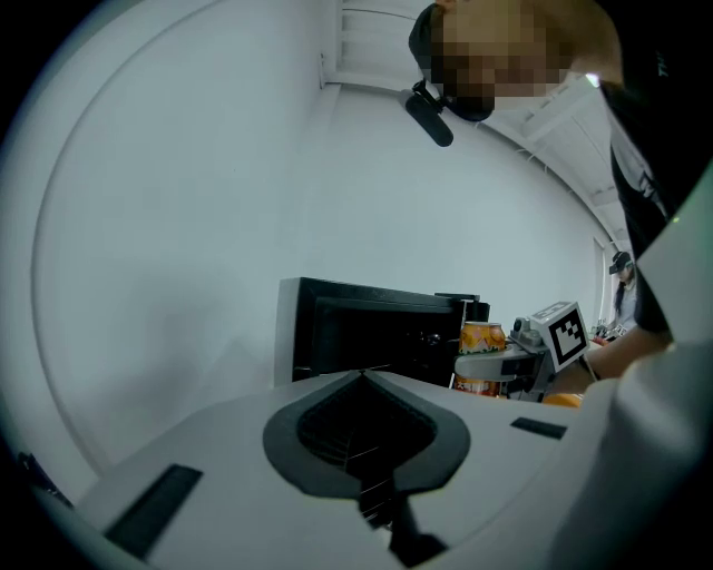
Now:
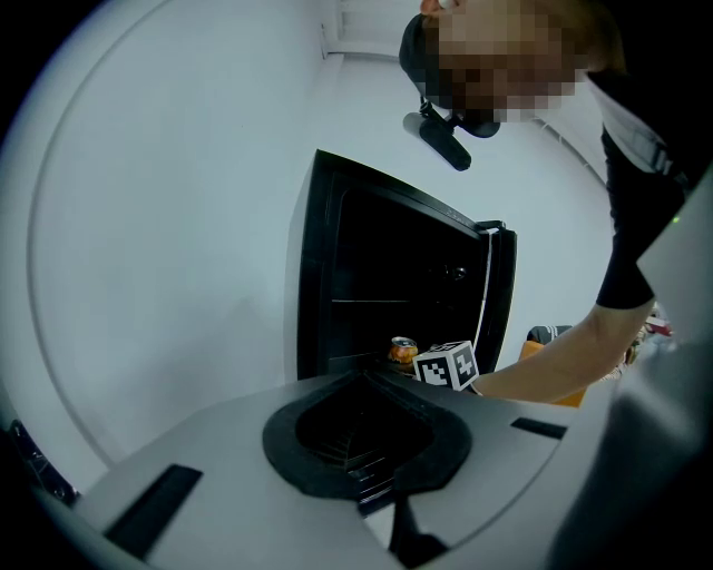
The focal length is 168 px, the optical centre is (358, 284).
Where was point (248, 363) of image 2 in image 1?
[241, 394]
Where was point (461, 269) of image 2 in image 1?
[436, 336]
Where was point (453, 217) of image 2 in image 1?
[428, 302]
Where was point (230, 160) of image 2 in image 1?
[227, 205]
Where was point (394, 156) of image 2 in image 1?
[387, 195]
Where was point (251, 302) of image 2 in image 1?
[244, 337]
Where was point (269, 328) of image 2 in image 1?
[261, 363]
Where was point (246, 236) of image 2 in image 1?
[242, 275]
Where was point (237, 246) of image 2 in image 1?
[233, 286]
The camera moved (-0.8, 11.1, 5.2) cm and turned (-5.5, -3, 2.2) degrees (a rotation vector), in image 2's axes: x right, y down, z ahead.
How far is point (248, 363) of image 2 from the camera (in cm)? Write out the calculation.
In image 1: (241, 394)
Lens distortion: too large to triangulate
Depth ~ 57.0 cm
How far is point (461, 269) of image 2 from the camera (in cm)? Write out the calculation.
In image 1: (436, 336)
Lens distortion: too large to triangulate
Depth ~ 33.1 cm
